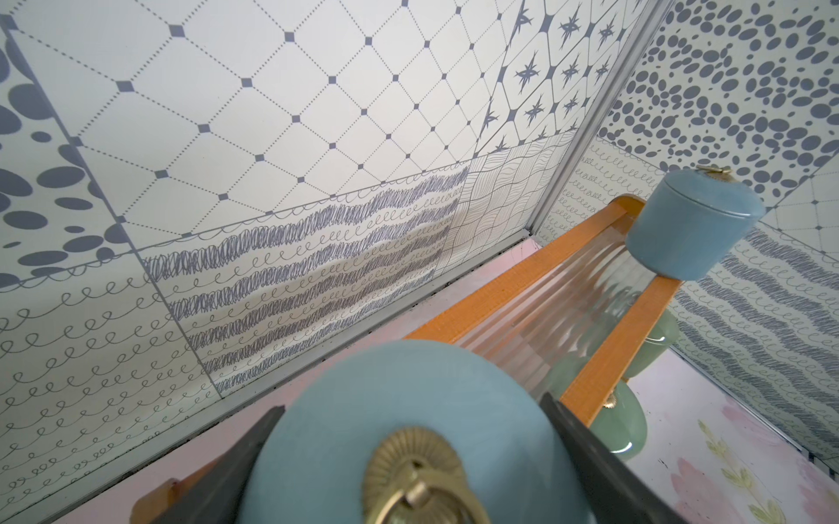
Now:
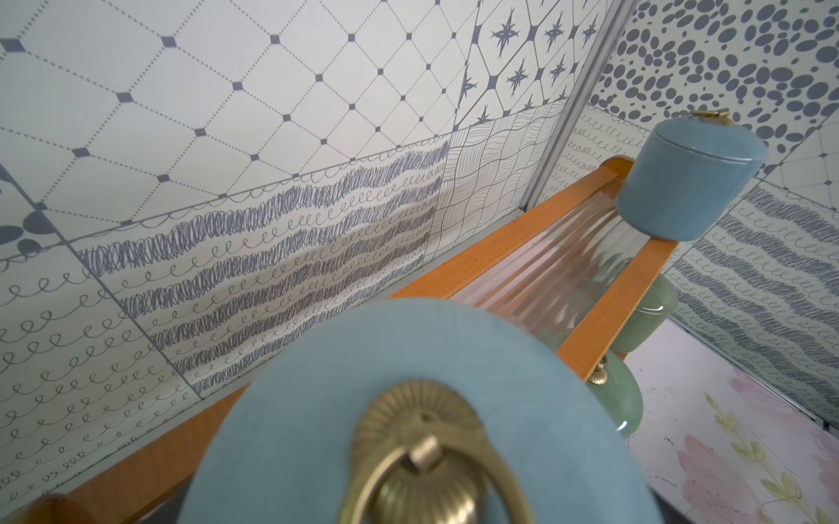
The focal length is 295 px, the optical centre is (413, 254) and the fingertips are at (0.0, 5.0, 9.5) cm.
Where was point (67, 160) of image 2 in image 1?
[149, 181]
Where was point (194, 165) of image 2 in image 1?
[250, 185]
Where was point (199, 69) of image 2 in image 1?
[267, 105]
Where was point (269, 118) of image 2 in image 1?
[318, 146]
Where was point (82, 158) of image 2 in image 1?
[161, 179]
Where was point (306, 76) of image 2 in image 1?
[353, 110]
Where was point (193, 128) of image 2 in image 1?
[254, 154]
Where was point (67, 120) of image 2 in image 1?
[155, 146]
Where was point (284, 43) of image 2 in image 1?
[339, 83]
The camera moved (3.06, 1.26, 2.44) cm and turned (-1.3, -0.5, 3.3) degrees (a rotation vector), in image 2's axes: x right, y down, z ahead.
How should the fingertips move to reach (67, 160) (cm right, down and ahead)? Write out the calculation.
Same point in image 1: (149, 181)
Lens distortion: small
With the camera's turn undone = (149, 181) rotated by (1.3, 0.5, -3.3) degrees = (148, 190)
Shift in x = 148 - 67 = 81 px
Pixels from centre = 148 - 413 = -265 px
Depth = (focal length * move right - pixels from centre * move ahead) / shift = (295 * 3.06 - (-265) * 2.44) / 81 = (902.7 - (-646.6)) / 81 = 1549.3 / 81 = 19.1 cm
Right of the camera: about -22.5 cm
Down from the camera: about -5.7 cm
From the fingertips = (right, down, depth) - fingertips = (-22.5, -5.7, 19.1) - (0.0, 5.0, 9.5) = (-22.5, -10.7, 9.6) cm
Between the fingers? no
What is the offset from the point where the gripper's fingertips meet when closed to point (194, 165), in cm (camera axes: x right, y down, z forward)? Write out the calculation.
Same point in image 1: (250, 185)
Lens distortion: small
With the camera's turn undone = (250, 185) rotated by (1.3, 0.5, -3.3) degrees = (249, 188)
Shift in x = 249 - 194 = 55 px
Pixels from centre = 249 - 413 = -164 px
Depth = (focal length * move right - pixels from centre * move ahead) / shift = (295 * 3.06 - (-164) * 2.44) / 55 = (902.7 - (-400.16)) / 55 = 1302.86 / 55 = 23.7 cm
Right of the camera: about -17.7 cm
Down from the camera: about -6.7 cm
From the fingertips = (right, down, depth) - fingertips = (-17.7, -6.7, 23.7) - (0.0, 5.0, 9.5) = (-17.7, -11.7, 14.2) cm
Between the fingers? no
